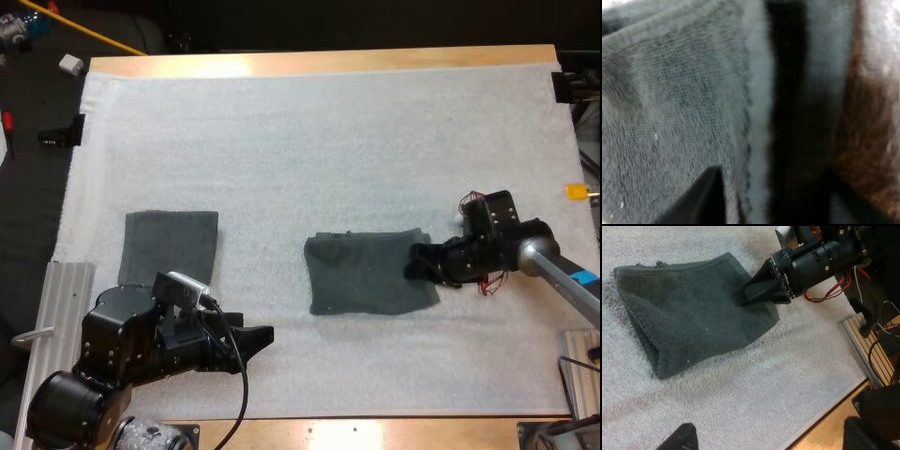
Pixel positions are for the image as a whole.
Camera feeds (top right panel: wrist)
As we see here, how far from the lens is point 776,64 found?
4.55 inches

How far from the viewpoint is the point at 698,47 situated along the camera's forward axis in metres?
0.132

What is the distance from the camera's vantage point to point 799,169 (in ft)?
0.390

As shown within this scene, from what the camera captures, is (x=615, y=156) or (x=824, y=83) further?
(x=615, y=156)

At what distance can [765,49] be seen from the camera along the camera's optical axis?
0.382ft

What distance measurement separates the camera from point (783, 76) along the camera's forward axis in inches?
4.55

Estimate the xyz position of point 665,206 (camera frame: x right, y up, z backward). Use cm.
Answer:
(-4.8, -4.8, -15.4)

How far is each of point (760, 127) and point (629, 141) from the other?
0.079 meters

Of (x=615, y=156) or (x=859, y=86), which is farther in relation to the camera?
(x=615, y=156)

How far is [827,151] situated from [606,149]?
0.119 metres

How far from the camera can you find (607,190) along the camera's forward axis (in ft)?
0.529

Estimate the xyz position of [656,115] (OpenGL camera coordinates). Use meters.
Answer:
(-0.051, 0.000, -0.149)

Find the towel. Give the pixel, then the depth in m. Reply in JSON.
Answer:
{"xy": [672, 107], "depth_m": 0.145}

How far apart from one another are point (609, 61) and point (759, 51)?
83mm

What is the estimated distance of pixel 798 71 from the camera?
113mm

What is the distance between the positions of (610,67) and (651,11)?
0.118 feet

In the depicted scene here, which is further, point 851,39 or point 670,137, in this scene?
point 670,137

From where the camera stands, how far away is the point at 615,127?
156 mm
